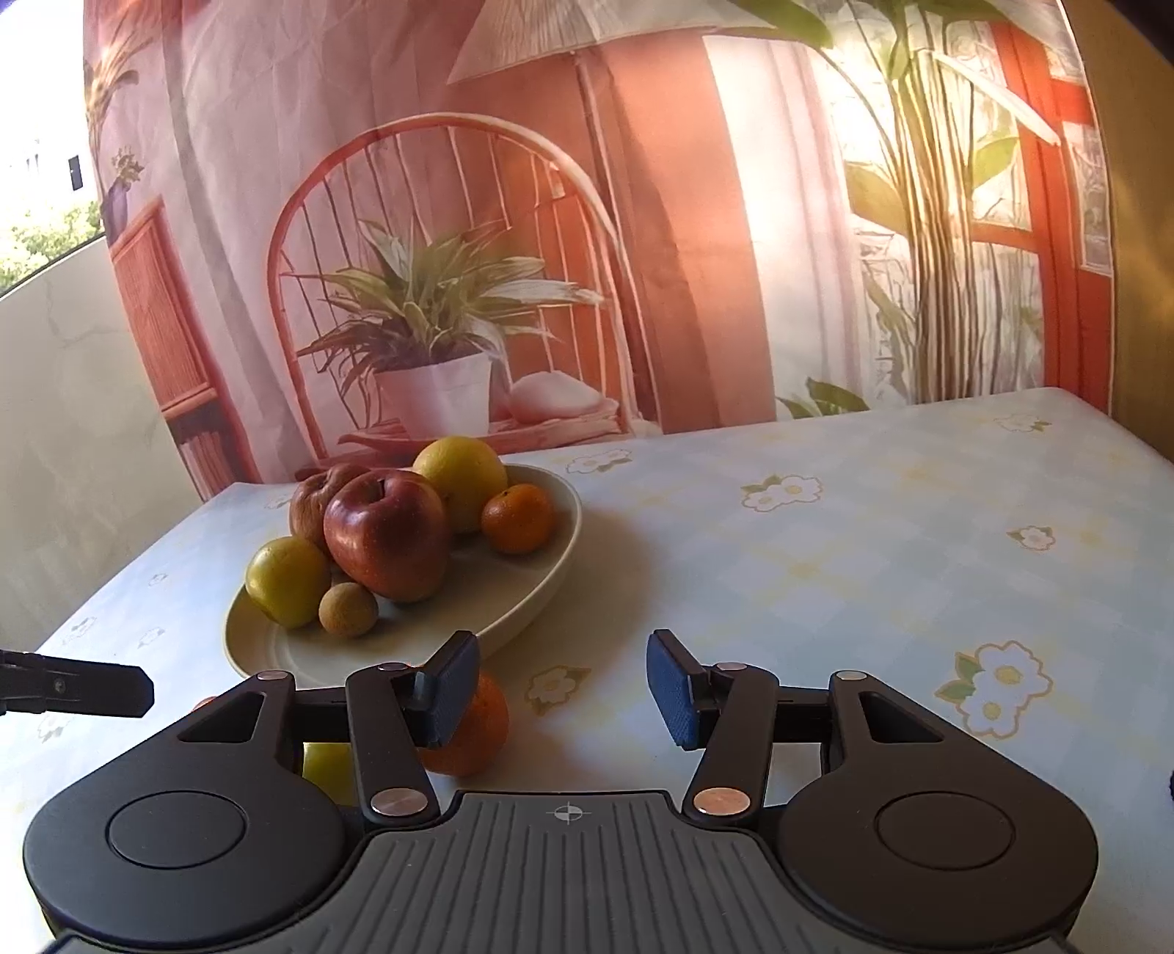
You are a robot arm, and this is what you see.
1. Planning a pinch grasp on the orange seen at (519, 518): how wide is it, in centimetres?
The orange seen at (519, 518): about 4 cm.
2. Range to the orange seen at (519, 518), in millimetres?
About 265 mm from the camera.
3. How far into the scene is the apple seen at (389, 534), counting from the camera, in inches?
The apple seen at (389, 534) sits about 9 in away.
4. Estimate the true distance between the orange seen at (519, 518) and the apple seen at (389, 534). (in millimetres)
I get 66 mm.
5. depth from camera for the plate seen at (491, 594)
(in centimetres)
That's 25 cm.
